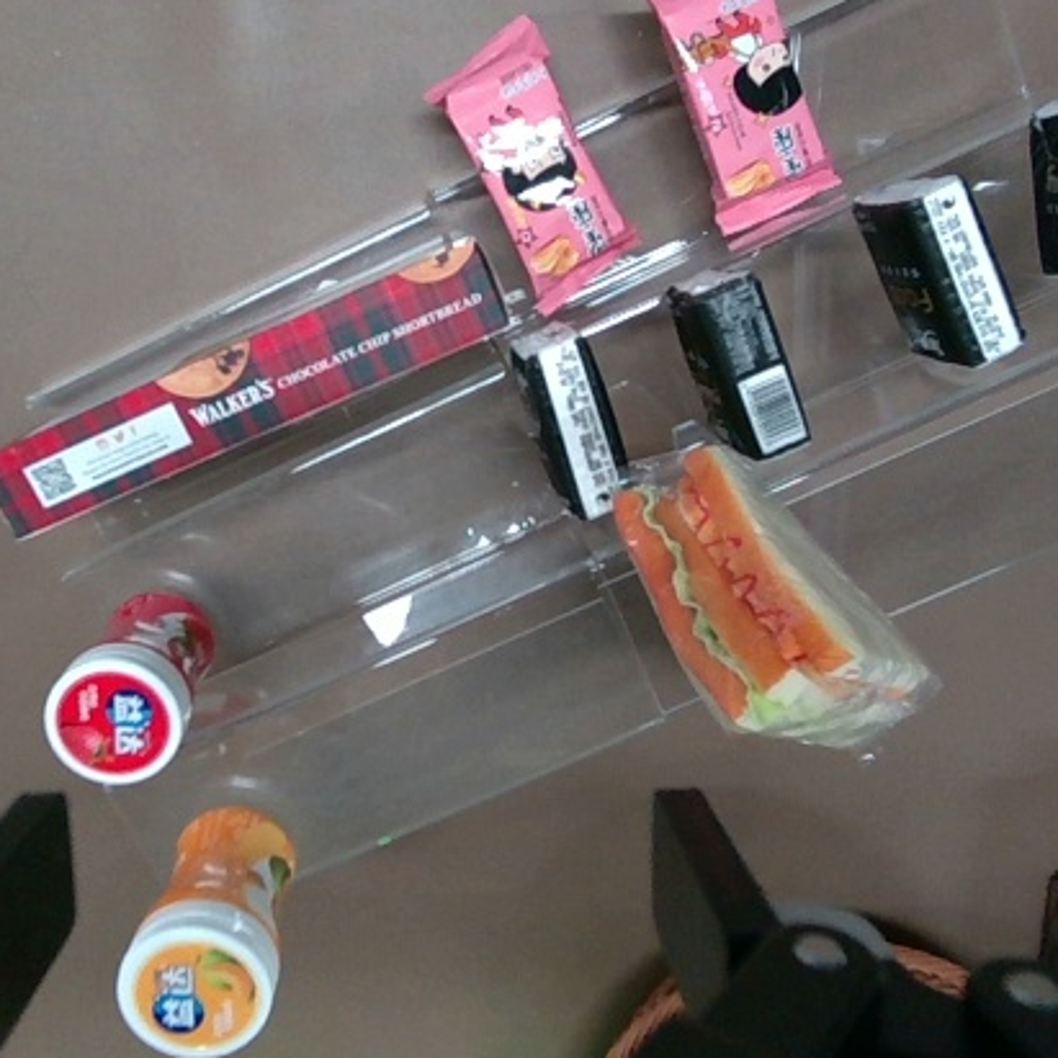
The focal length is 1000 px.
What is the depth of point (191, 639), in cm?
44.9
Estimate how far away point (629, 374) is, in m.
0.531
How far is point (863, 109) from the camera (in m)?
0.510
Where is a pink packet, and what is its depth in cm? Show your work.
Location: (505, 104)
Edge pixels: (477, 55), (595, 275)
Span in the image = sqrt((595 - 477)^2 + (275 - 55)^2) = 250 px
Real span ≈ 11.4 cm
Depth = focal length * real span / span in the image = 1000 * 11.4 / 250 = 45.6 cm
